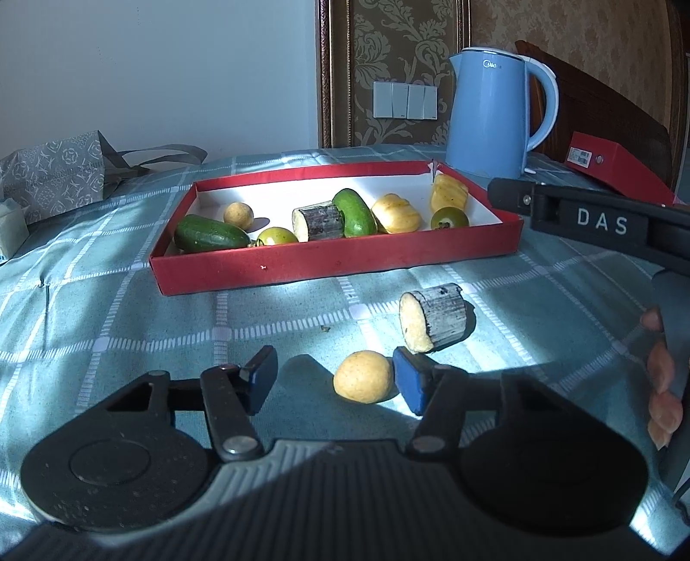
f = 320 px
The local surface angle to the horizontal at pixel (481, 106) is 83 degrees.
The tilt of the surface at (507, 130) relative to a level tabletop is 82 degrees.
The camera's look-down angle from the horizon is 36 degrees.
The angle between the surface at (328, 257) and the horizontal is 84 degrees.
